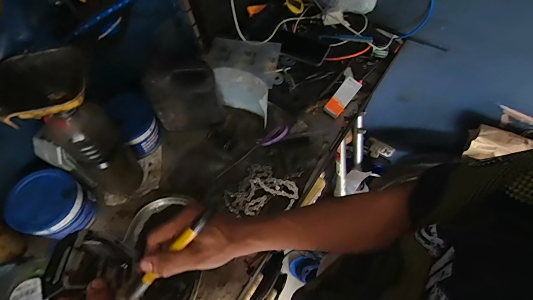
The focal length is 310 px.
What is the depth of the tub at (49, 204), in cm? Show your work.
Opposite edges: (3, 208), (97, 208)
Physical size ≈ 16.7 cm
Apparent size = 97 − 3 = 94 px
Distance from the camera = focal length × physical size / apparent size = 310 × 16.7 / 94 = 55.1 cm
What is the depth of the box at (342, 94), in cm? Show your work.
Opposite edges: (356, 80), (329, 114)
Physical size ≈ 10.6 cm
Apparent size = √((356 − 329)² + (114 − 80)²) = 43 px
Distance from the camera = focal length × physical size / apparent size = 310 × 10.6 / 43 = 76.4 cm
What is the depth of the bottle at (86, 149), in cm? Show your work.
Opposite edges: (53, 115), (132, 194)
Physical size ≈ 19.3 cm
Apparent size = √((132 − 53)² + (194 − 115)²) = 112 px
Distance from the camera = focal length × physical size / apparent size = 310 × 19.3 / 112 = 53.4 cm
